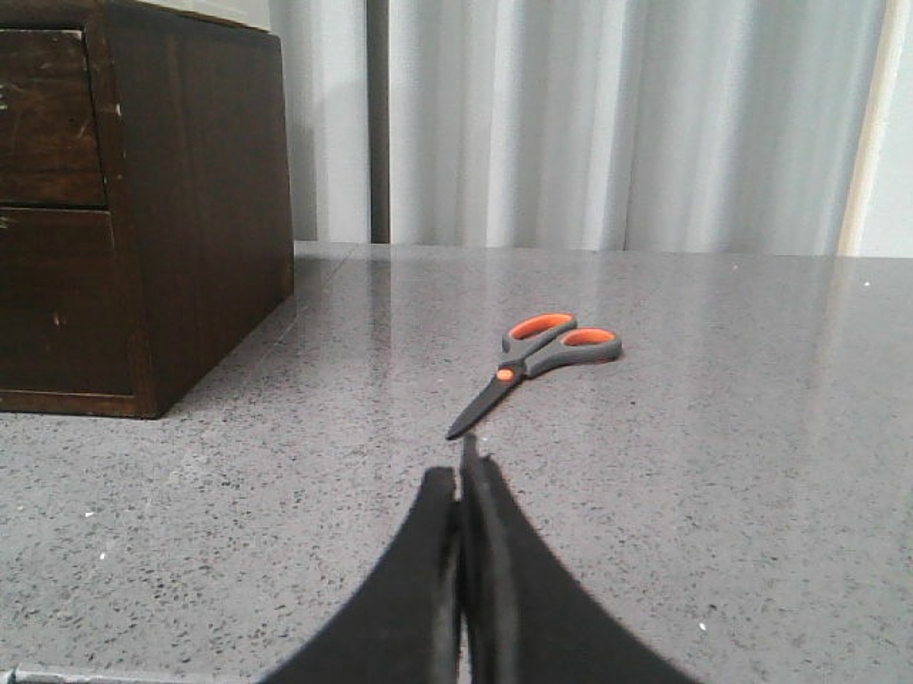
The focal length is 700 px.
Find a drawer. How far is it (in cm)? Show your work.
Position in the image: (49, 138)
Edges: (52, 30), (52, 204)
Apparent size = 204 - 30 = 174 px
True size ≈ 7.9 cm
Depth = focal length × true size / apparent size = 700 × 7.9 / 174 = 31.8 cm
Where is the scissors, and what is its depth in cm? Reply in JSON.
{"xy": [544, 342], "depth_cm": 49.4}
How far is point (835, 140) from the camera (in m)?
0.739
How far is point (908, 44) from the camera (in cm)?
68.7
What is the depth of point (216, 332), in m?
0.452
